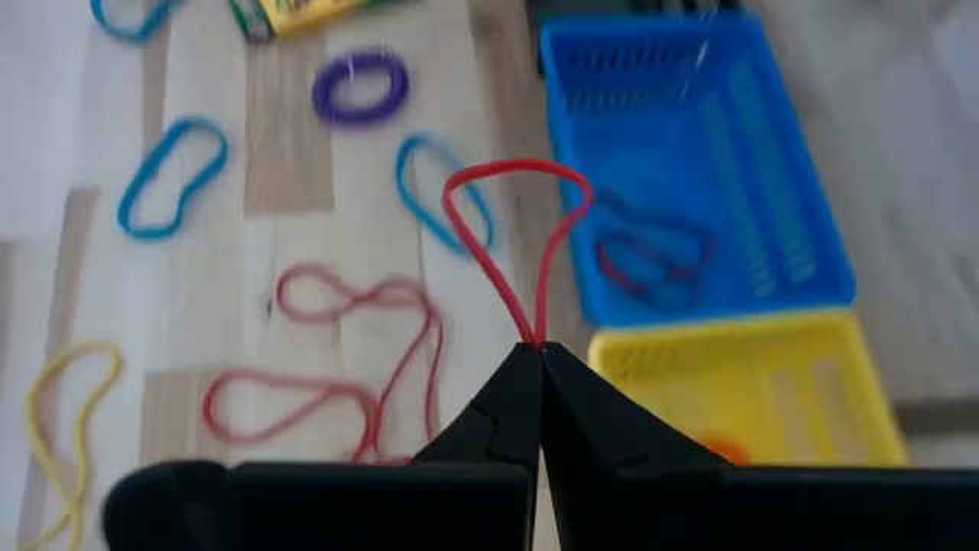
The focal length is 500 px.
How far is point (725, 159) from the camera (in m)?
0.271
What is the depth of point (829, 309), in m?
0.200
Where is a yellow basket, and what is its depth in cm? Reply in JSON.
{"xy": [759, 383], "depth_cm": 24.3}
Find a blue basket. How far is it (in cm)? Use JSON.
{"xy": [675, 124], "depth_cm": 29.4}
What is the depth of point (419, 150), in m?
0.276
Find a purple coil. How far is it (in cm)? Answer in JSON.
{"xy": [375, 60], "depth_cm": 29.0}
